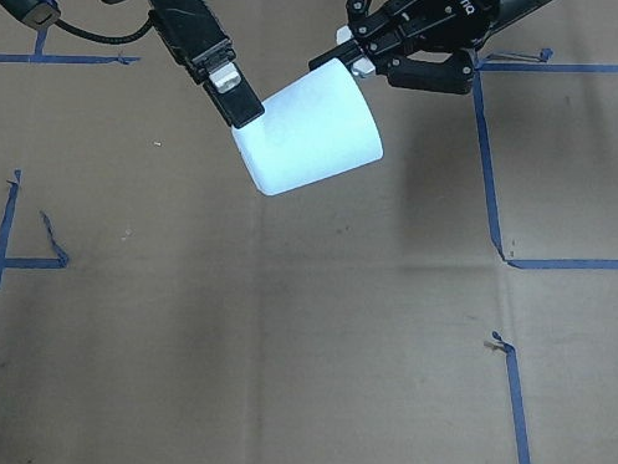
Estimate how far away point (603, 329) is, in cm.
83.6
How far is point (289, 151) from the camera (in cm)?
56.3
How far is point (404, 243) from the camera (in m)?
0.870
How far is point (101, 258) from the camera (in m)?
0.849
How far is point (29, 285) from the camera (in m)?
0.831
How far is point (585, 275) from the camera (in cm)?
86.4
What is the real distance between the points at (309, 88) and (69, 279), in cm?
39.2
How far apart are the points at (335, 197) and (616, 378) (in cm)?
32.1
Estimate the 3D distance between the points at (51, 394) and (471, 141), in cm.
48.9
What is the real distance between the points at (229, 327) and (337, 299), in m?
0.107
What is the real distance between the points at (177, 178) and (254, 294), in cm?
15.1
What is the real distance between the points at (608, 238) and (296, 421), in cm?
36.4
